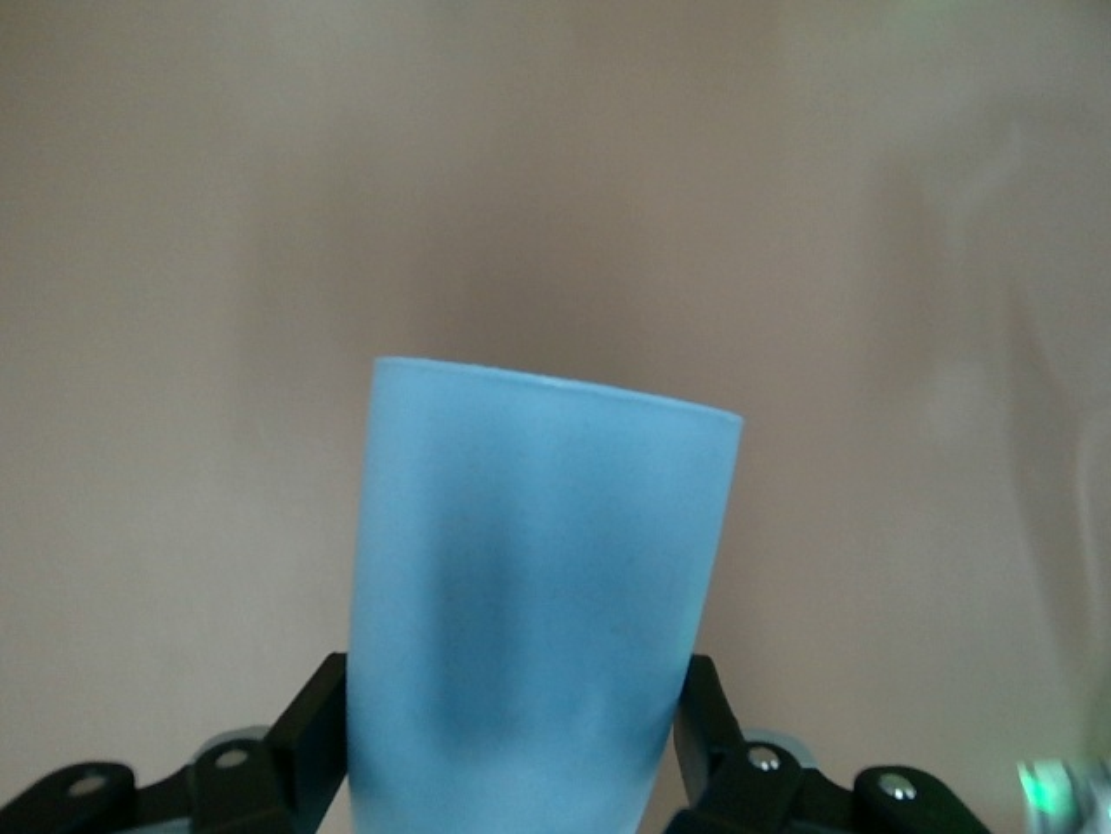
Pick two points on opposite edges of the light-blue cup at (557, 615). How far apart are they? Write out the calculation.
True size ≈ 9.2 cm
Opposite edges: (355, 592), (695, 632)
Size in pixels = √((695 - 355)² + (632 - 592)²) = 342 px
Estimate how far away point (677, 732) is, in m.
0.152
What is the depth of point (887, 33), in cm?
58.8
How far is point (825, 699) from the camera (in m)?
0.490
